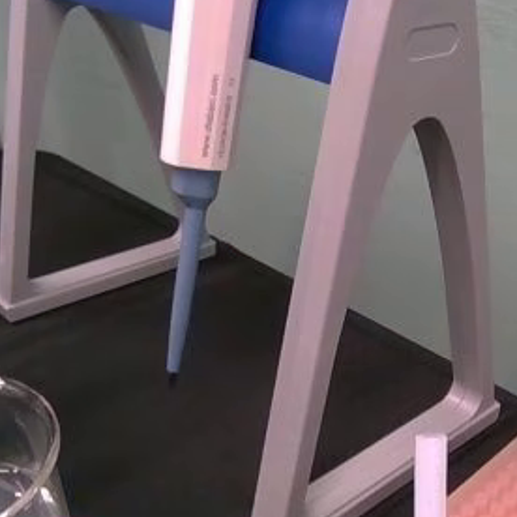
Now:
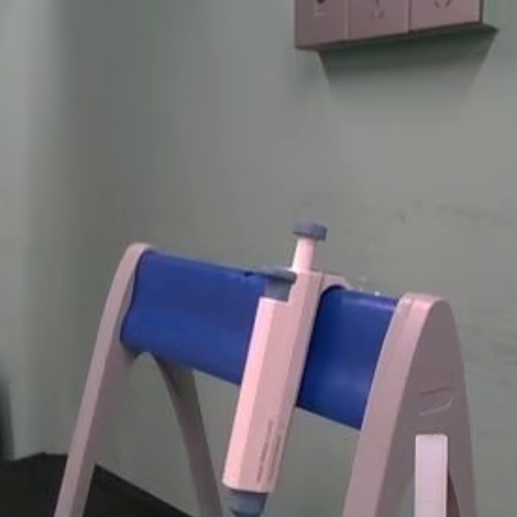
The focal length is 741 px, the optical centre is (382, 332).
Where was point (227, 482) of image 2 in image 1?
[165, 158]
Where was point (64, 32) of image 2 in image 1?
out of view
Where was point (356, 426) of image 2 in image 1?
[326, 79]
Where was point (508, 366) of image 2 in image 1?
out of view
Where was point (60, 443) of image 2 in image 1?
[48, 145]
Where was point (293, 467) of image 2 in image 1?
[290, 166]
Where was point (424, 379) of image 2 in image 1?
[417, 6]
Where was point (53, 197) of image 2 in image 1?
out of view
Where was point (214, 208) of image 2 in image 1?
out of view
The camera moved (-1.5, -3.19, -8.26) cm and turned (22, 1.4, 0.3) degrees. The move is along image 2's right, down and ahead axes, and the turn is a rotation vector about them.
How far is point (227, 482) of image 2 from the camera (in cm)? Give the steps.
Same point in image 1: (165, 158)
Lens distortion: small
With the camera's turn undone = (165, 158) rotated by (-22, -1.4, -0.3) degrees = (148, 448)
Parallax in x = 148 - 227 = -79 px
Pixels from centre = 148 - 382 = -234 px
Depth = (focal length * move right - pixels from centre * move ahead) / parallax = (741 * (-1.5) - (-234) * (-8.26)) / (-79) = (-1111.5 - 1932.84) / (-79) = -3044.34 / (-79) = 38.5 cm
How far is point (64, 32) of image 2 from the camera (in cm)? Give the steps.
Same point in image 1: out of view, so can't triangulate
Depth by eye ≈ 127.0 cm
